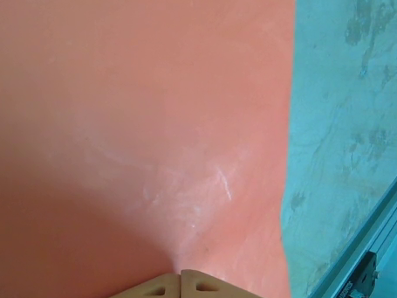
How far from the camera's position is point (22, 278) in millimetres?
59

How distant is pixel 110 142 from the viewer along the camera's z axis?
68mm

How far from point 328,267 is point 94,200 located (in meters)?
0.374

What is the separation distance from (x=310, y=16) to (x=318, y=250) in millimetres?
224

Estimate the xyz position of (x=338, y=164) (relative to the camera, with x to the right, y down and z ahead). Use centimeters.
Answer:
(14.1, 1.6, 35.2)

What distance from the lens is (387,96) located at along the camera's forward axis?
1.404 ft

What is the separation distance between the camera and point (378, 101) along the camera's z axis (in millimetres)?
407

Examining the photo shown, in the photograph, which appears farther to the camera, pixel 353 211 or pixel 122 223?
pixel 353 211

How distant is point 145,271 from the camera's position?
0.081 meters

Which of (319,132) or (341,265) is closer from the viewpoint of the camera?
(319,132)

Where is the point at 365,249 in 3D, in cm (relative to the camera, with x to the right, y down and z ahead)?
(22.1, 13.4, 45.9)

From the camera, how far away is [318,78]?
0.287 m

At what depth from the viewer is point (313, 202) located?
0.322 meters

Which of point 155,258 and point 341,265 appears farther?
point 341,265

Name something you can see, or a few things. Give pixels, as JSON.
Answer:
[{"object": "paper", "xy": [76, 112]}]

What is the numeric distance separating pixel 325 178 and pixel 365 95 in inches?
4.35

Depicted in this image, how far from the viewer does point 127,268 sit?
3.03 inches
